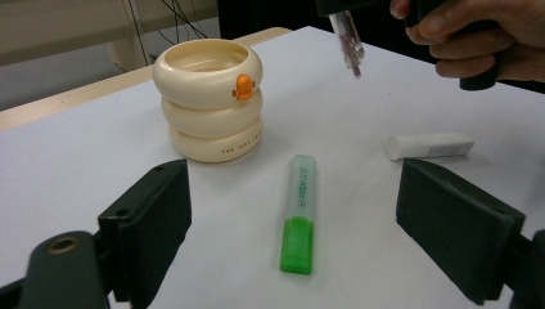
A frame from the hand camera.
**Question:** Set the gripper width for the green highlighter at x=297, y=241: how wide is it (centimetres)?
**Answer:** ~2.1 cm.

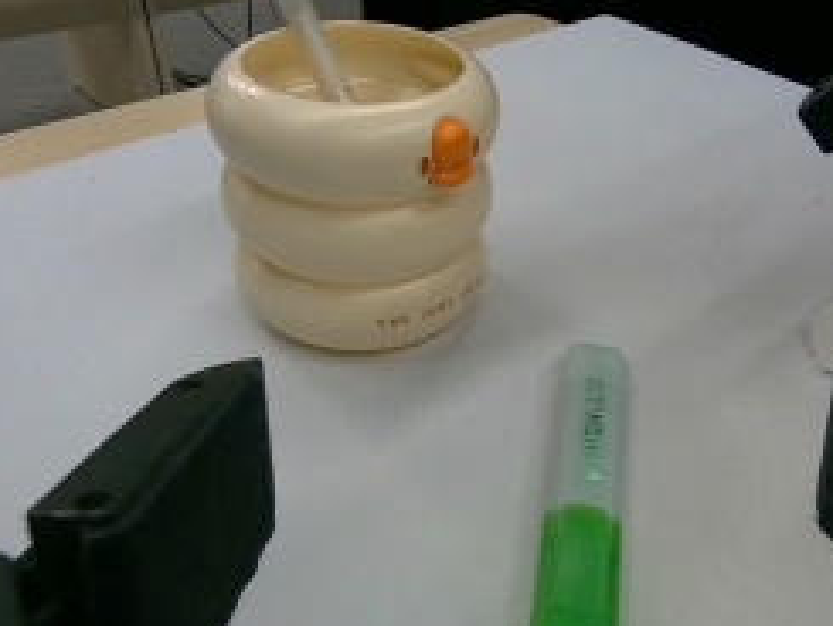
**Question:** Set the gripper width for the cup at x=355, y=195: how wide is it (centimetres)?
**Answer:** ~9.7 cm.

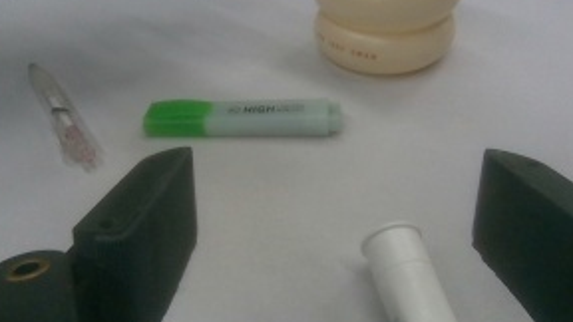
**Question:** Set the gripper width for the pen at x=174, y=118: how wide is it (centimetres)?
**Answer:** ~2.1 cm.

